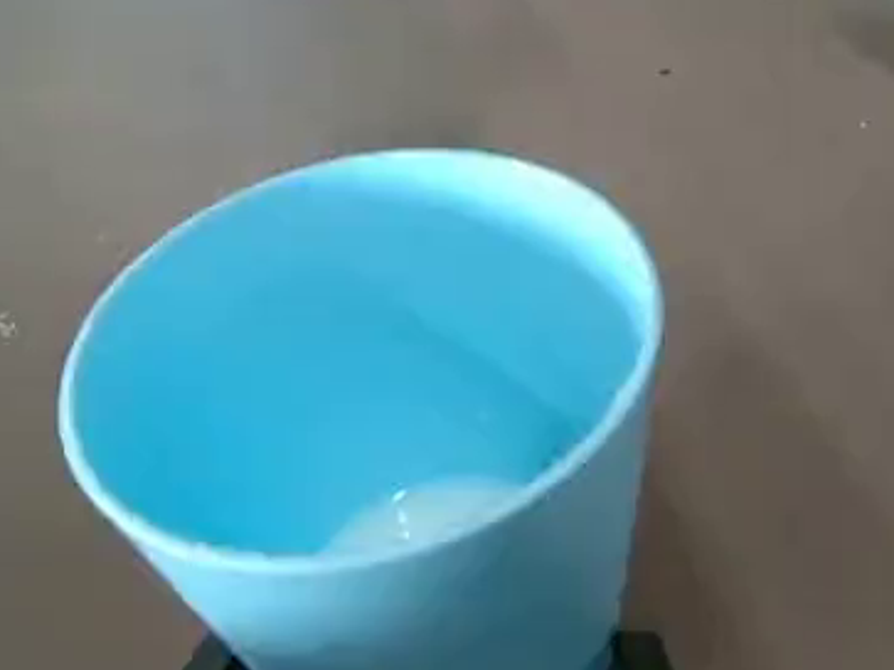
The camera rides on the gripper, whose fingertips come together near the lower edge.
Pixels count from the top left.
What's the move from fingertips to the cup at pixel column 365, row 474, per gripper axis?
left 14 millimeters / up 27 millimeters / forward 19 millimeters

